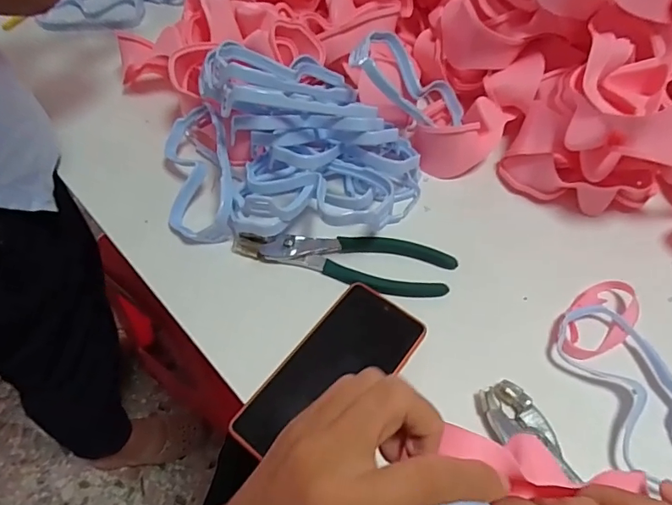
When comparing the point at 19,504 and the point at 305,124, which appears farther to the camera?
the point at 19,504

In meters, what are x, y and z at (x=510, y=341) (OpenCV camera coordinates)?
(0.185, 0.094, 0.510)

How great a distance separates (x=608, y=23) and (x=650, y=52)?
0.166 ft

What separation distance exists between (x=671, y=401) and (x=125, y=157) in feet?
1.872

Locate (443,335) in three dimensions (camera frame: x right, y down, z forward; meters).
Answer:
(0.119, 0.092, 0.530)

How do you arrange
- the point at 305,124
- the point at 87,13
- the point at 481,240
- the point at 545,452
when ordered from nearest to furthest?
1. the point at 545,452
2. the point at 305,124
3. the point at 481,240
4. the point at 87,13

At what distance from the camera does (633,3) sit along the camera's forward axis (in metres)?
0.456

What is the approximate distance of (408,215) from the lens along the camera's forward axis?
499 mm

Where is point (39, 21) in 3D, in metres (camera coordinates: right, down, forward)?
(-0.428, -0.333, 0.696)

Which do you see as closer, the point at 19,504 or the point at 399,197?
the point at 399,197

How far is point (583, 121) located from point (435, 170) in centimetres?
15.0

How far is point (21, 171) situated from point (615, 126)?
21.15 inches

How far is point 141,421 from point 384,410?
3.397 feet

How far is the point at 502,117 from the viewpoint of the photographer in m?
0.512

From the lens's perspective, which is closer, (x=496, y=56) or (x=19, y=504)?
(x=496, y=56)

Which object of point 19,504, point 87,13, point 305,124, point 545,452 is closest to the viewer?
point 545,452

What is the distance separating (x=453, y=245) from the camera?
0.537 meters

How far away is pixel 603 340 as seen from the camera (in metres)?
0.410

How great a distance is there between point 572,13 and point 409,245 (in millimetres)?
272

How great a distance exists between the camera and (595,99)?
425 mm

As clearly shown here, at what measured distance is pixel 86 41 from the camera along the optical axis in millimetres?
690

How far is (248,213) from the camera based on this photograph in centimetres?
43.8

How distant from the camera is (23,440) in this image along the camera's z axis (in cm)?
111.0
